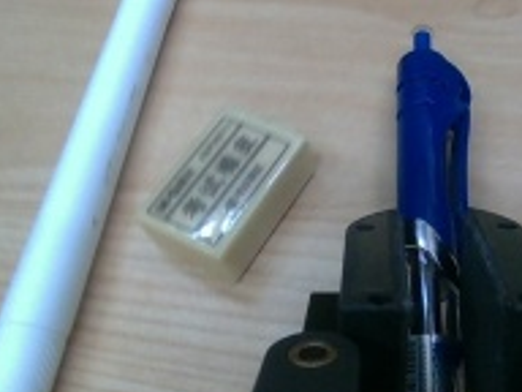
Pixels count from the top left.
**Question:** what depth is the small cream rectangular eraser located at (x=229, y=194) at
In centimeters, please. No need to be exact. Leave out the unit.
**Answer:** 12

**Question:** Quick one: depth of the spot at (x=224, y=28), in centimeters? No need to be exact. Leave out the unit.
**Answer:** 17

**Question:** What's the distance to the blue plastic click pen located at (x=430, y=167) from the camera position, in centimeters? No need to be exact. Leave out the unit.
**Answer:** 10

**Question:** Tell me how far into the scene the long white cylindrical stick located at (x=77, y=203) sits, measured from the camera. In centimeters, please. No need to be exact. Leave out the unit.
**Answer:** 13

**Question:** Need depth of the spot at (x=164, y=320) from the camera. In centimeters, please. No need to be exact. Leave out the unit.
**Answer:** 12

